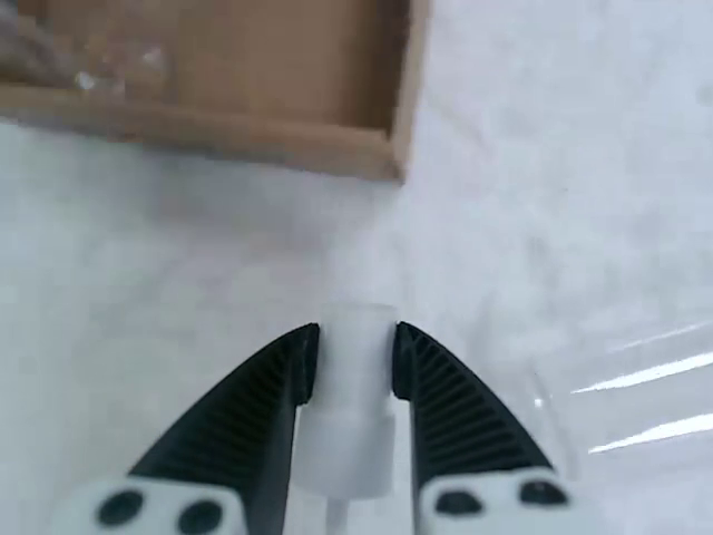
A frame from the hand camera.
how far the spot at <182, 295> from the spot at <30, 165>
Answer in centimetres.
approx 8.9cm
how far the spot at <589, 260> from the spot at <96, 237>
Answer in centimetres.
approx 18.9cm
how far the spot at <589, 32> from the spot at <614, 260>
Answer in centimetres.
approx 7.9cm
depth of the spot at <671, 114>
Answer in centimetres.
Roughly 16.9cm.
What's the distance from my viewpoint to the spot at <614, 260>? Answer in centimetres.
That's 17.1cm.
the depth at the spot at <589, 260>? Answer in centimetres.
Looks like 17.1cm.
